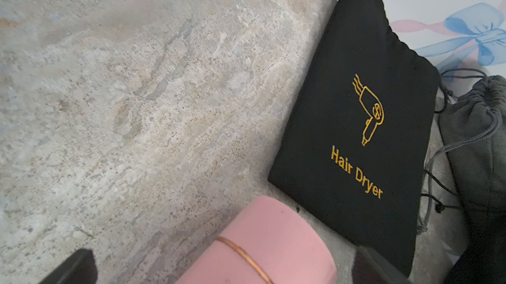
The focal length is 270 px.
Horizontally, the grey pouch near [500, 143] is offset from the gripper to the right.
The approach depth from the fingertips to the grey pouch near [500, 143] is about 211mm.
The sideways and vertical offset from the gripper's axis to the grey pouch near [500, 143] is 333mm right and 100mm down.
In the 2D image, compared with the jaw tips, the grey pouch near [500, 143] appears higher.
